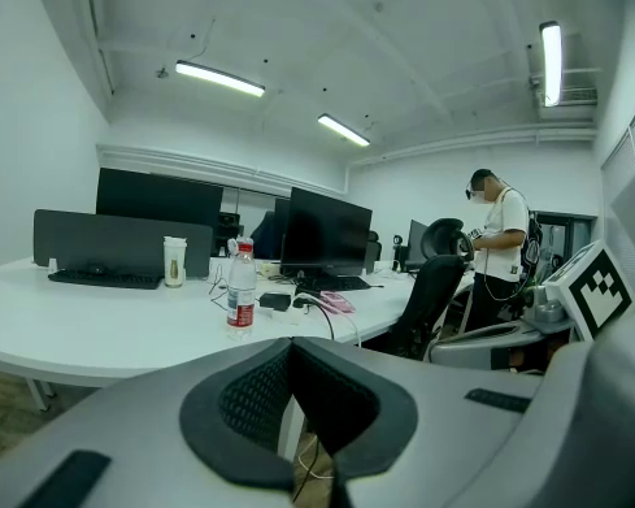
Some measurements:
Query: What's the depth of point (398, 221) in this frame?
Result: 3808 millimeters
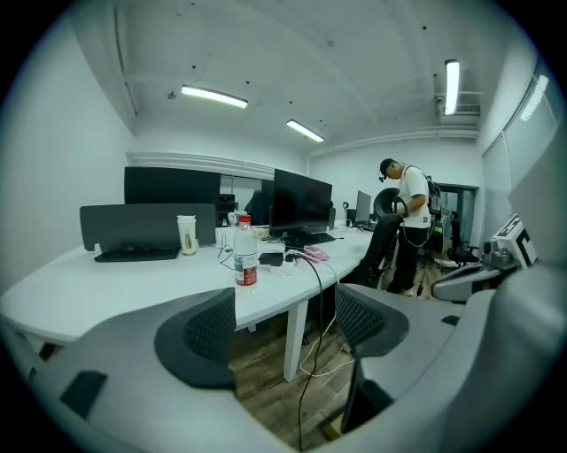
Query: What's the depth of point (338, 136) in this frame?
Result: 3629 millimeters
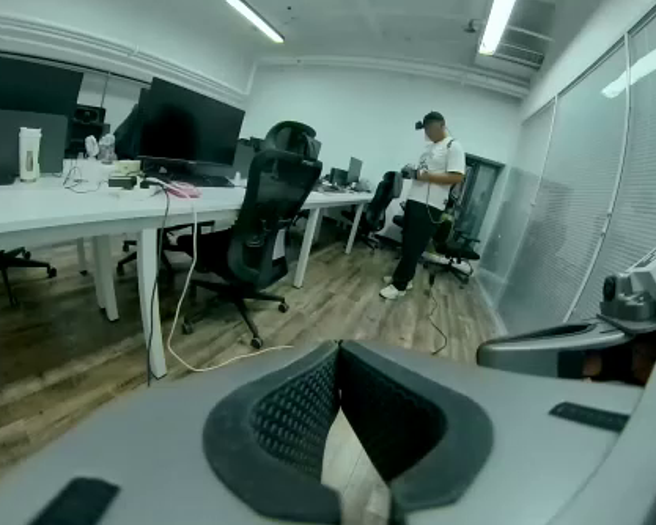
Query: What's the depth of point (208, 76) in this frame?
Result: 3003 millimeters
